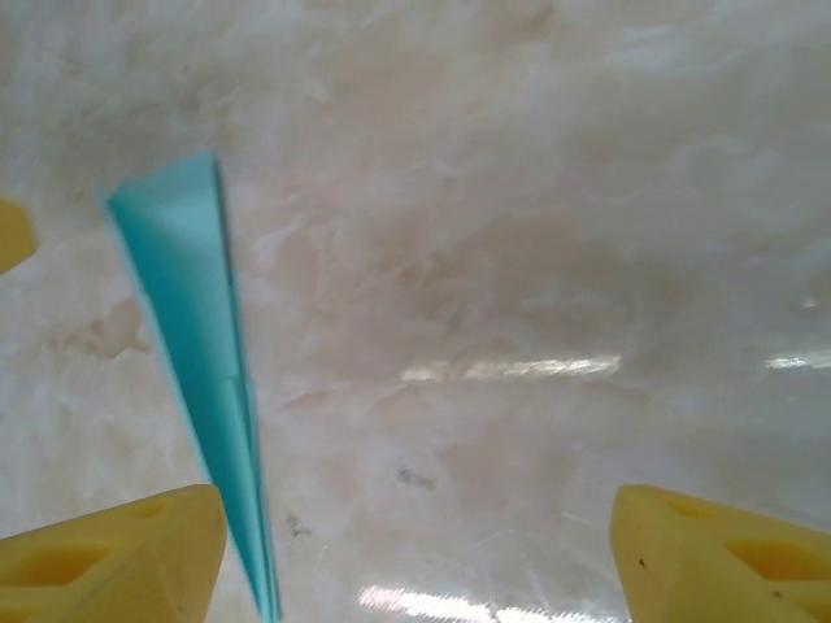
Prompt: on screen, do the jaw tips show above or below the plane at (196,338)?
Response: below

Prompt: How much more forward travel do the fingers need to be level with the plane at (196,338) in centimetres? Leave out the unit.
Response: 11.6

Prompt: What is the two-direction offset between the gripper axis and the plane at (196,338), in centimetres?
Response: left: 9.0, down: 2.6

